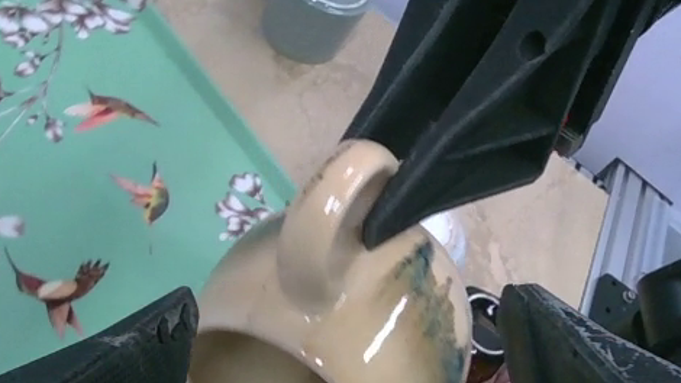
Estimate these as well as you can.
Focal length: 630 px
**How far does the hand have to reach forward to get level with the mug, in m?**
0.013 m

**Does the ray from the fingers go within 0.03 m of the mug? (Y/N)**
N

